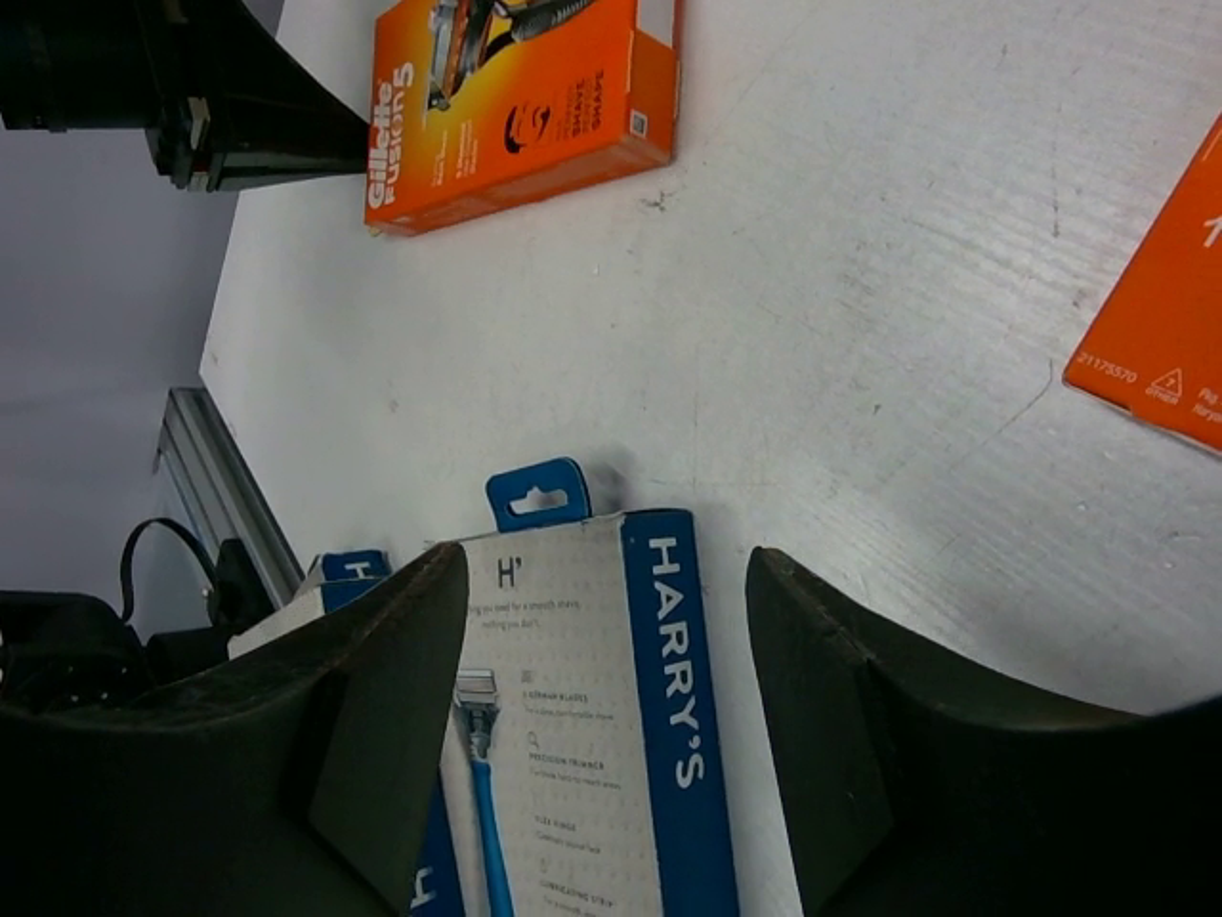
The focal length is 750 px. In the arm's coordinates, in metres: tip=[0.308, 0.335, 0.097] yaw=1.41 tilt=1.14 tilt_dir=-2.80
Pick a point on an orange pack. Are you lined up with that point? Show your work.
Orange pack: at (516, 104)
Where the gripper would land if it went straight down: (825, 534)
Error right in the picture: about -0.107 m
Error up in the picture: about 0.156 m
Picture right, in the arm's axes = (cos(yaw), sin(yaw)) = (cos(1.41), sin(1.41)) = (0.160, 0.987)
Picture up, in the arm's axes = (-sin(yaw), cos(yaw)) = (-0.987, 0.160)
Move = error right * picture right + error up * picture up = -0.107 * (0.160, 0.987) + 0.156 * (-0.987, 0.160) = (-0.171, -0.081) m
New position = tip + move = (0.308, 0.335) + (-0.171, -0.081) = (0.137, 0.254) m
Distance to move = sqrt((-0.171)^2 + (-0.081)^2) = 0.189 m
Lined up (within 0.02 m)? 0.189 >= 0.02, so no
